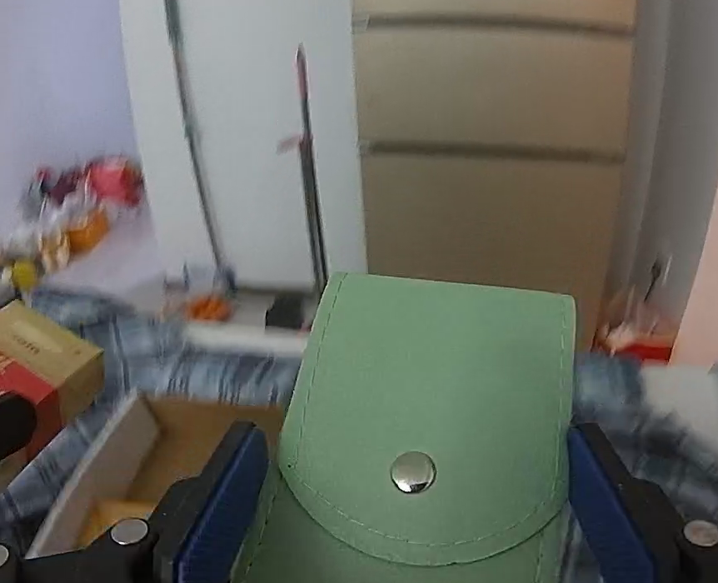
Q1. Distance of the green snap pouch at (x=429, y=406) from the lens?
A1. 11.7 cm

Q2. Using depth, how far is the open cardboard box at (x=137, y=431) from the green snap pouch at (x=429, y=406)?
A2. 25.6 cm

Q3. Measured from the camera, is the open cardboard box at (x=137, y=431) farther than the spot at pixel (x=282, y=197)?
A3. No

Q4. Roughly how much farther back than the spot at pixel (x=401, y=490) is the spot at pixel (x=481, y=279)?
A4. 95.4 cm

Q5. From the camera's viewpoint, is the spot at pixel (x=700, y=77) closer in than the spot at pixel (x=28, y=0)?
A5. Yes

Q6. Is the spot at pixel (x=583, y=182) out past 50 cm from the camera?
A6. Yes

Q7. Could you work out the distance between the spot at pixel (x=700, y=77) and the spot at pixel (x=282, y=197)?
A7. 128.5 cm

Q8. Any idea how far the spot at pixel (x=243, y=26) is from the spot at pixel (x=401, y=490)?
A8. 156.4 cm

